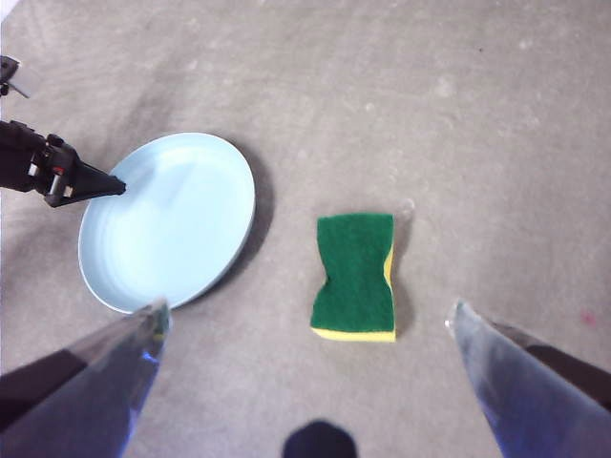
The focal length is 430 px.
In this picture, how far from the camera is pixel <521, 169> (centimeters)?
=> 37.3 cm, roughly.
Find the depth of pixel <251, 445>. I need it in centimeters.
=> 8.4 cm or so.
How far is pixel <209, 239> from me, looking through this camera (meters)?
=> It's 0.433 m away.
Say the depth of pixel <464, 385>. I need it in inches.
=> The depth is 12.6 in.
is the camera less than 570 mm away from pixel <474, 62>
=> yes
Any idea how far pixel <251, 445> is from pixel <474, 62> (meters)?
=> 0.439 m or so.
